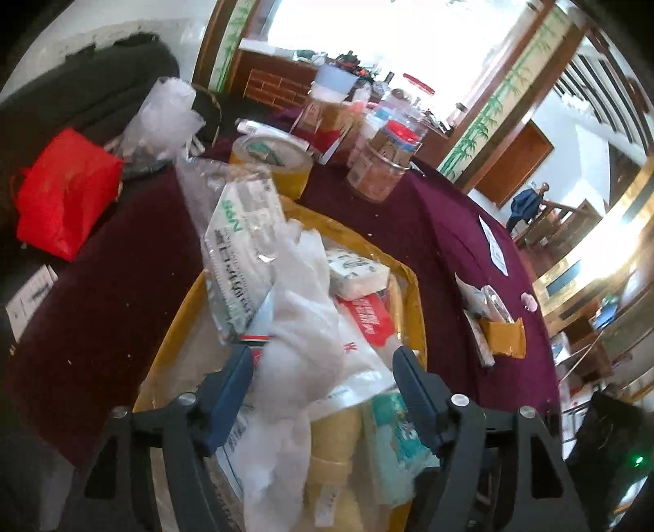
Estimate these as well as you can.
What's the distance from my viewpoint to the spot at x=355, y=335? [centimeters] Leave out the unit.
17.5
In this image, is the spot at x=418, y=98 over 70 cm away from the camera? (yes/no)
No.
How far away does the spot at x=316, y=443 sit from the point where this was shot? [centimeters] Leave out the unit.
13.0
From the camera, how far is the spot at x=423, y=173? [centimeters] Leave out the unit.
63.8
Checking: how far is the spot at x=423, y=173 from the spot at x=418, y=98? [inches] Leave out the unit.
10.6
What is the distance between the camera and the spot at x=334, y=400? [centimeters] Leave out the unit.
14.2
